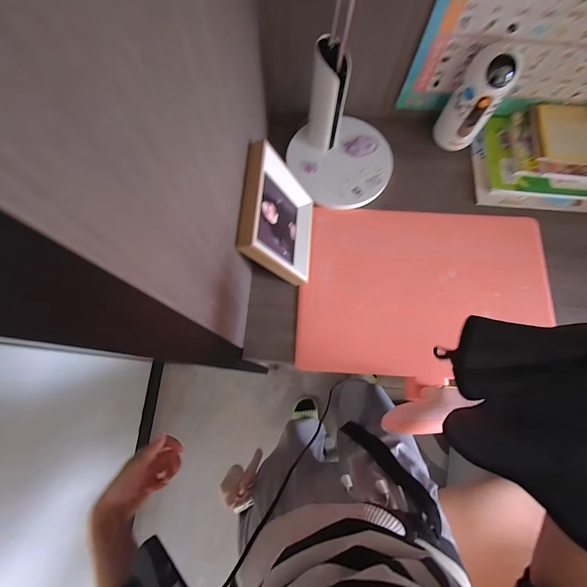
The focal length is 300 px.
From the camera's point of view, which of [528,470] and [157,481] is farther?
[157,481]

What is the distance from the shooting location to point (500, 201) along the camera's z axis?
1.967 ft

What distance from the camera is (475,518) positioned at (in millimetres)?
727

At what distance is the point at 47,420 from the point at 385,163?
905 millimetres

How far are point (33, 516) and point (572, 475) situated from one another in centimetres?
92.2

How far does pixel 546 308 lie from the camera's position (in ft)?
1.78

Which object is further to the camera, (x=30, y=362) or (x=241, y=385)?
(x=241, y=385)

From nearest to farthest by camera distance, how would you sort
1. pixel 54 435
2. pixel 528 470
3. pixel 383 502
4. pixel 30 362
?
pixel 528 470 → pixel 383 502 → pixel 30 362 → pixel 54 435

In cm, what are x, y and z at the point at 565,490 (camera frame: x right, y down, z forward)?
(21.3, 15.5, 23.5)

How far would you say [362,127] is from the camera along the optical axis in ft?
2.07

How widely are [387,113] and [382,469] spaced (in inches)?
27.45

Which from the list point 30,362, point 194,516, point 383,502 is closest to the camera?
point 383,502

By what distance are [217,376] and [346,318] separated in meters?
0.75

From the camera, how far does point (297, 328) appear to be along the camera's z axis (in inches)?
21.19

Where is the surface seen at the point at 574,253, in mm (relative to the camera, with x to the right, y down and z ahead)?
(1059, -153, 1130)

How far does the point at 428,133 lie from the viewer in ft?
2.19

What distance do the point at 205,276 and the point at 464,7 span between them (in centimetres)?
57.0

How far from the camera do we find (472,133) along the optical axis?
1.971 feet

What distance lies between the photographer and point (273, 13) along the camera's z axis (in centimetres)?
49.8

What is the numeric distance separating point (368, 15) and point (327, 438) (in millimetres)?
1156

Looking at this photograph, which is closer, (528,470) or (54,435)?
(528,470)

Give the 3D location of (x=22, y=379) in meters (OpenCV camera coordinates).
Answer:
(-0.534, 0.169, 0.589)

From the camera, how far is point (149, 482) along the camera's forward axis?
1.377 feet
